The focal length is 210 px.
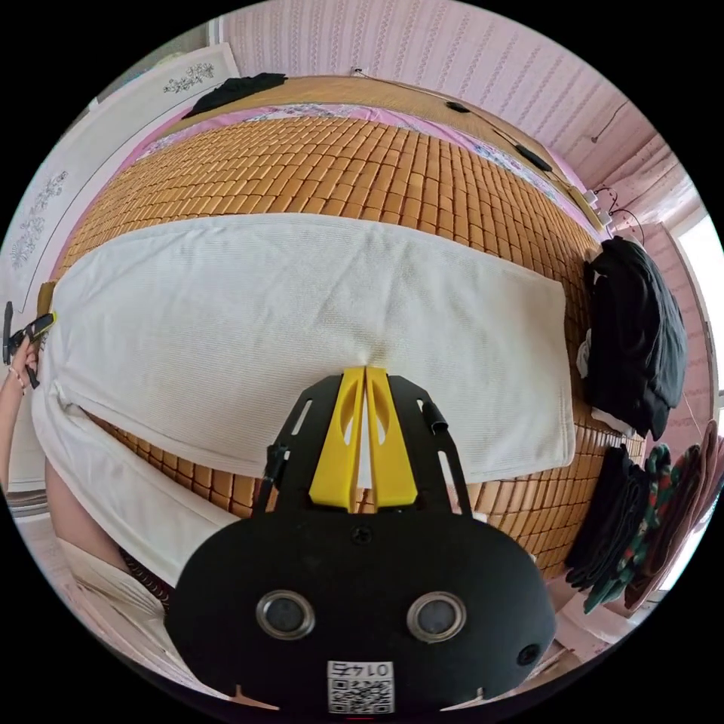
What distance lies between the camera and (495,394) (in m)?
0.19

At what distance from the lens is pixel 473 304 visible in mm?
203

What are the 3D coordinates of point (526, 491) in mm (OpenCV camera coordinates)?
(200, 148, 188)

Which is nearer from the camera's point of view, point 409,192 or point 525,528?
point 525,528

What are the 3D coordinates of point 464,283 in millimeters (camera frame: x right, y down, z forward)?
(111, -96, 206)

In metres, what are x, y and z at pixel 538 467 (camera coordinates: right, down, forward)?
(0.208, 0.116, 0.186)

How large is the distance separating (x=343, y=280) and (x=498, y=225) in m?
0.28

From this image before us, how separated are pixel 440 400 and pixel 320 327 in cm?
12.2

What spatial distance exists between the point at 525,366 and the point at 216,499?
0.36 metres

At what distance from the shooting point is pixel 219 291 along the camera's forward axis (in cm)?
17.8

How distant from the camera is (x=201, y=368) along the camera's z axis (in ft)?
0.55

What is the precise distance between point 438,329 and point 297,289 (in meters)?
0.14

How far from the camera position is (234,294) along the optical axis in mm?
179

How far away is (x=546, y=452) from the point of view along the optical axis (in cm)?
18.5

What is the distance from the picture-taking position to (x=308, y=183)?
0.23 m

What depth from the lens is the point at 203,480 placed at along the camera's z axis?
16.3 cm

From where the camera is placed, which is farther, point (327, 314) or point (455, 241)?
point (455, 241)

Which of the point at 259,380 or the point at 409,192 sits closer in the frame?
the point at 259,380

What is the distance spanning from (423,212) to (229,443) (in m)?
0.35

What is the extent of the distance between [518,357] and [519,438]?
8.8 centimetres

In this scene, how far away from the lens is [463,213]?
24.5cm
